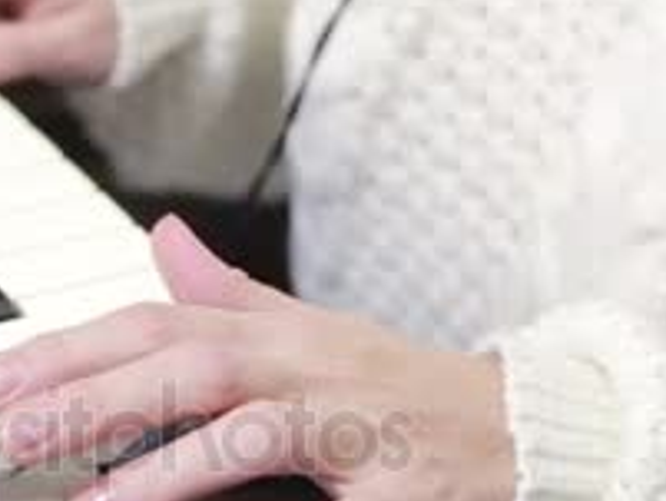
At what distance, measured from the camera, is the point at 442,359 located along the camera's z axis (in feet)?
1.88

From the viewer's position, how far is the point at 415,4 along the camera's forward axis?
2.77 feet

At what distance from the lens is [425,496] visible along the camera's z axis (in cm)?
53

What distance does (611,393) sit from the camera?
0.59 meters

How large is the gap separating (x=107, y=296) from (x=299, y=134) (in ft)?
0.94

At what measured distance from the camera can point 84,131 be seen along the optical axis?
0.96m

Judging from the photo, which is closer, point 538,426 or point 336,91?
point 538,426

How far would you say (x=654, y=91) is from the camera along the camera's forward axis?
74cm

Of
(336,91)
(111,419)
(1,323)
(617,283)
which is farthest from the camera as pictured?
(336,91)

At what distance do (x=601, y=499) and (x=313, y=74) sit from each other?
36 cm

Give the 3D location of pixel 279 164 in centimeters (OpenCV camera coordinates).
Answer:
(-3, -4, 97)

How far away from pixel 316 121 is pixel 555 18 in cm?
13

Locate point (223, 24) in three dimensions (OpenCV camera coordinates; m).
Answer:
(-0.05, -0.11, 0.94)

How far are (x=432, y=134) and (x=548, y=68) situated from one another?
0.07 meters

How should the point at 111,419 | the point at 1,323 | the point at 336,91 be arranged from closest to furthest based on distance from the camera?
the point at 111,419, the point at 1,323, the point at 336,91

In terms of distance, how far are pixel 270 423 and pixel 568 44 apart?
33 centimetres

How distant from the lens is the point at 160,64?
3.09 feet

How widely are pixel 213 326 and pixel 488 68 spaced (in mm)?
321

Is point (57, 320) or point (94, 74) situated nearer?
point (57, 320)

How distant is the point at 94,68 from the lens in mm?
869

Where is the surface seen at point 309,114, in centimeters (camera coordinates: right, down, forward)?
(-1, -6, 88)

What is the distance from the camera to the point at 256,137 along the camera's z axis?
989 millimetres

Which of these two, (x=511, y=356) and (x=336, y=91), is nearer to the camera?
(x=511, y=356)
